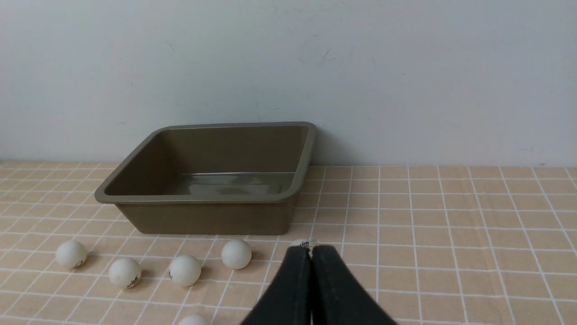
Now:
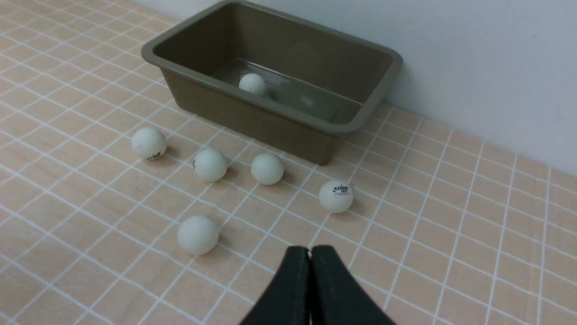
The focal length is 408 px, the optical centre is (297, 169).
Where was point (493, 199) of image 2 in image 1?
[433, 208]
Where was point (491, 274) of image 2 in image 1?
[453, 268]
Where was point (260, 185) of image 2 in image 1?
[235, 271]
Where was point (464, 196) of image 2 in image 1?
[408, 214]
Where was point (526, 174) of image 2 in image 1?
[451, 178]
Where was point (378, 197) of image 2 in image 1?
[339, 242]
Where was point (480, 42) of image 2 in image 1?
[368, 92]
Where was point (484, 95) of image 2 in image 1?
[391, 130]
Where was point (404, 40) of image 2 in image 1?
[312, 111]
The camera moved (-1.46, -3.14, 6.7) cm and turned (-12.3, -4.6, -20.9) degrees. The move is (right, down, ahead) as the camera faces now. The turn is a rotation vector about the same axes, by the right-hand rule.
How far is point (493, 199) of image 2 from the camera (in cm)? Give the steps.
In image 1: (433, 208)
Lens distortion: small
With the camera's turn undone = (433, 208) rotated by (12.3, 4.6, 20.9) degrees = (461, 175)
Disparity in x = 461 - 493 = -32 px
Pixels from centre = 461 - 297 = 164 px
Depth = (focal length × move right - pixels from centre × move ahead) / disparity = (408 × (-1.46) - 164 × 6.7) / (-32) = (-595.68 - 1098.8) / (-32) = -1694.48 / (-32) = 53.0 cm
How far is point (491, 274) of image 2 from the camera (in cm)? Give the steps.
In image 1: (453, 268)
Lens distortion: small
With the camera's turn undone = (453, 268) rotated by (12.3, 4.6, 20.9) degrees = (454, 236)
Disparity in y = 236 - 274 = -38 px
Pixels from centre = 236 - 169 = 67 px
Depth = (focal length × move down - pixels from centre × move ahead) / disparity = (408 × (-3.14) - 67 × 6.7) / (-38) = (-1281.12 - 448.9) / (-38) = -1730.02 / (-38) = 45.5 cm
